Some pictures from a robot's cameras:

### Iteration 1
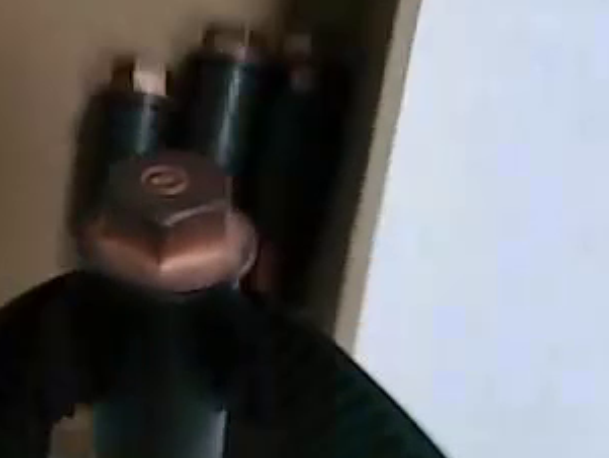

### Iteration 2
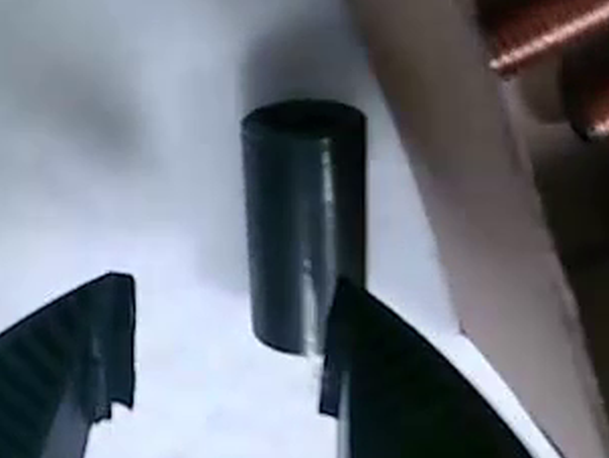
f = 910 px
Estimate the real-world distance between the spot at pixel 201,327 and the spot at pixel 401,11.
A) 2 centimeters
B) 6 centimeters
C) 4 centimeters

B

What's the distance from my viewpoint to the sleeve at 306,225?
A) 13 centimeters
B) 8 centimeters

A

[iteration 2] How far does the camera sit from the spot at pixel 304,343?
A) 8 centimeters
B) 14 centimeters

B

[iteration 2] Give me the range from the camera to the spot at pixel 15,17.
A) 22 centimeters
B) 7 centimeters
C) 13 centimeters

C

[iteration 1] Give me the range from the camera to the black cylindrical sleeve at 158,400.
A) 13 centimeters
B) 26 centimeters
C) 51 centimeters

A

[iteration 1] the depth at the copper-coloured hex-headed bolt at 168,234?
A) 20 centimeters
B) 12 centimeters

B

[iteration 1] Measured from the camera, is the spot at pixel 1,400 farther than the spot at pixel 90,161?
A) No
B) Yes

A

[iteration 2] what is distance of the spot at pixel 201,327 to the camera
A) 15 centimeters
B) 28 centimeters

A

